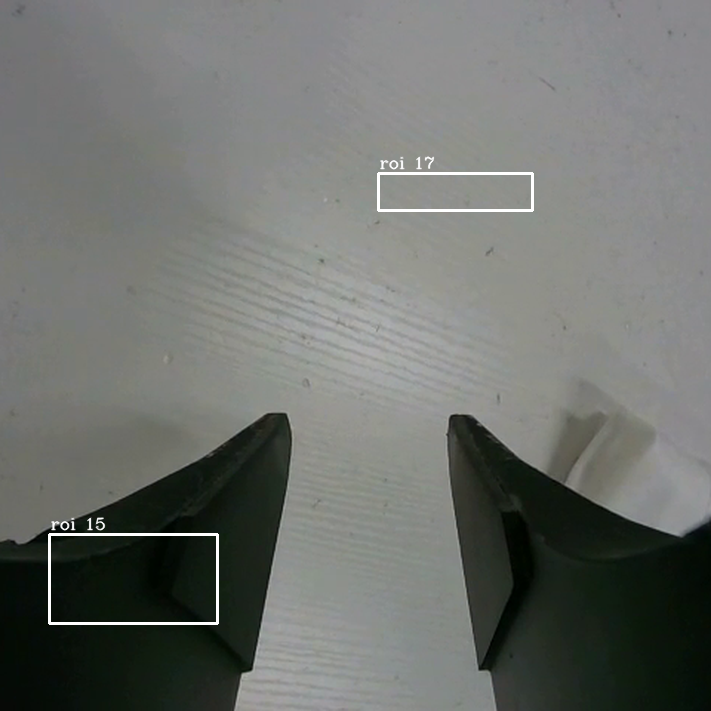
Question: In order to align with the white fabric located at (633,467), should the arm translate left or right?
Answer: right

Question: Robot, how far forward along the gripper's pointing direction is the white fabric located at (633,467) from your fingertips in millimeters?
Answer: 50 millimeters

